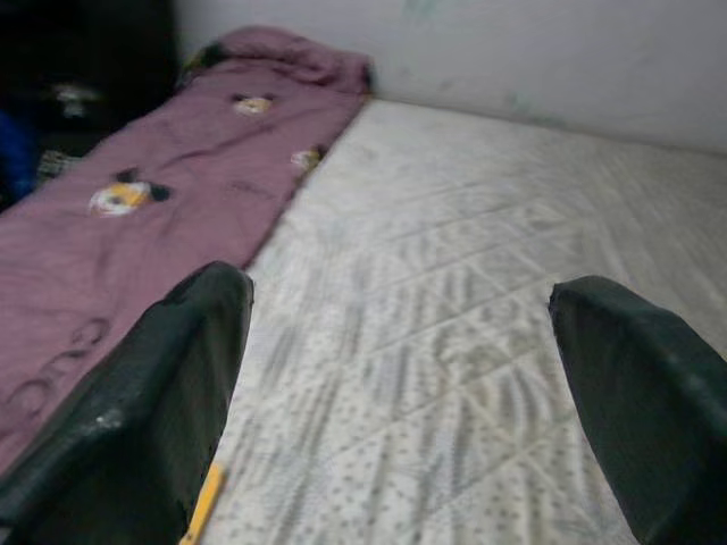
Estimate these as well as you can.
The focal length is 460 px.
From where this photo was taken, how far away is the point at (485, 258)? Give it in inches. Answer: The point at (485, 258) sits about 30.2 in away.
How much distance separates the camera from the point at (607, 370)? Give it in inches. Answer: About 3.2 in.
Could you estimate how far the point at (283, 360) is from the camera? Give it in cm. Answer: Maybe 55.9 cm.
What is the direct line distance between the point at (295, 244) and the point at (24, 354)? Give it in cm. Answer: I get 38.2 cm.
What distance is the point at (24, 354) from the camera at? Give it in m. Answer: Looks like 0.509 m.
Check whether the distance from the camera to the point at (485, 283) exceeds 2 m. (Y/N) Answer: N
